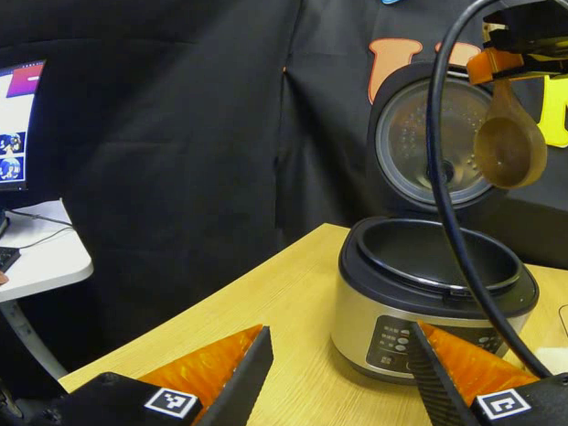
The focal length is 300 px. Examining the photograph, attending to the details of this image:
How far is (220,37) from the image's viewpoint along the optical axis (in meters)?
0.711

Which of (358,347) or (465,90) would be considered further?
(465,90)

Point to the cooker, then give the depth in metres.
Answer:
(433, 290), 0.209 metres

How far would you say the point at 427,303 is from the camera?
19.4 centimetres

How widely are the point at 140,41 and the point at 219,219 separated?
2.161 feet

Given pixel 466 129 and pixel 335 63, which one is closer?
pixel 466 129

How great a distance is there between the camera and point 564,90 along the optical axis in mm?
370

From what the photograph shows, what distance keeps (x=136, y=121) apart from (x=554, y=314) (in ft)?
3.509

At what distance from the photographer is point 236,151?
0.828 metres

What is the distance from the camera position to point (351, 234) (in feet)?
1.021

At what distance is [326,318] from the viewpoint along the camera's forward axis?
0.368 meters

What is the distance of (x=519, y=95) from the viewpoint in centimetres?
46.4

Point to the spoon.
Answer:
[508, 144]

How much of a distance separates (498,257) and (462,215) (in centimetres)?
10.5

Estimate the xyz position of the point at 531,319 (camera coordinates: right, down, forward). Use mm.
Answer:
(390, 206, 314)

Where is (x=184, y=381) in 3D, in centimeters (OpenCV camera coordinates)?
(-4.4, 7.4, 9.2)

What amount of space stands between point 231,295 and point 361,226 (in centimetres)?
22.7

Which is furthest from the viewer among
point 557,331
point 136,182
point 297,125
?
point 297,125

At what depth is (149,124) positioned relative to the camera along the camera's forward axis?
71.0 cm
